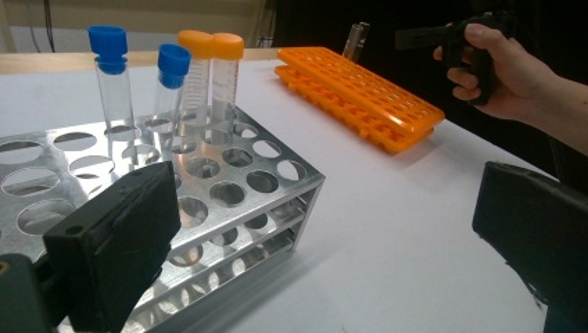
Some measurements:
Where, right or left, would the orange rack @ (390, 117) be in a top-bottom flipped copy of the picture?
Right.
If the image is split into two equal columns numbered 0 and 1 from the right, which holds the orange rack @ (390, 117), column 1 or column 0?
Column 0.
